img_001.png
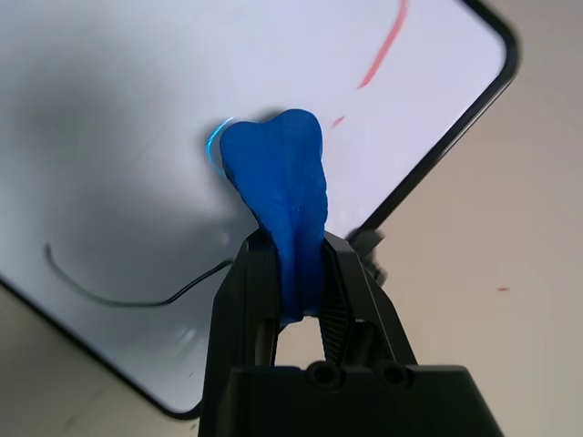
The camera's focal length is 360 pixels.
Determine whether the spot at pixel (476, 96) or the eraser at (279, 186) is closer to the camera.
the eraser at (279, 186)
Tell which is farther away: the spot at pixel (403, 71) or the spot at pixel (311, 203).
the spot at pixel (403, 71)
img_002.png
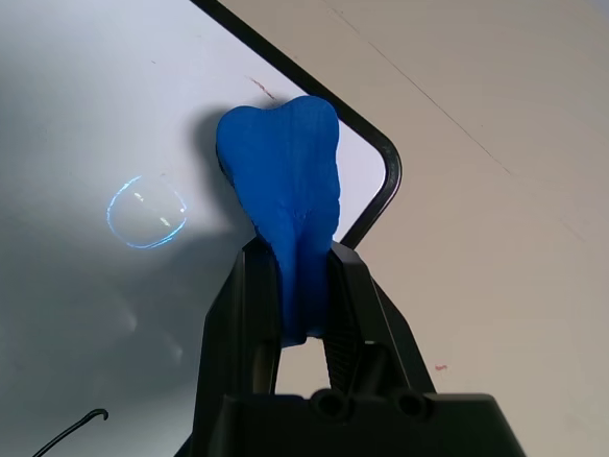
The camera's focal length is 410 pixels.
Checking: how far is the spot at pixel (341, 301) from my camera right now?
approximately 9.8 cm
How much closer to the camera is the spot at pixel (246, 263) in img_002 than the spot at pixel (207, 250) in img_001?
6.5 cm
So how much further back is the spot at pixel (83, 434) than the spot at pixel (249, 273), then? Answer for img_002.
approximately 5.6 cm
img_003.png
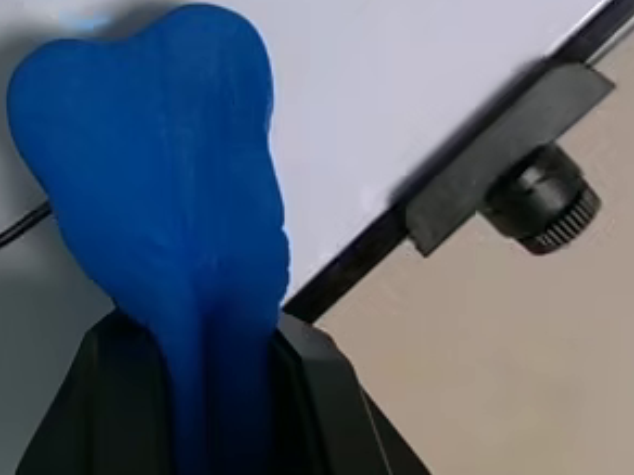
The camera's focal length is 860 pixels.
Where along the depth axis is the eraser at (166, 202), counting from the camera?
approximately 11.0 cm
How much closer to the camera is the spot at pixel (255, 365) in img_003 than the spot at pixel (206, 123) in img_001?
4.7 cm
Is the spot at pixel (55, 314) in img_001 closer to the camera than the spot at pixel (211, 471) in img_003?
no
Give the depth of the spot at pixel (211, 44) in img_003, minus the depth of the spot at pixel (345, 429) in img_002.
5.9 cm
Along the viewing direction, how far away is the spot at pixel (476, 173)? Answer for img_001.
approximately 16.9 cm
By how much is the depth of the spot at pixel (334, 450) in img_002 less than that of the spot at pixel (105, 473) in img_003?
2.5 cm
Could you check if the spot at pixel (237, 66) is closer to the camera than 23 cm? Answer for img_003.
yes
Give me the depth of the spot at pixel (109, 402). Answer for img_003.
approximately 9.2 cm
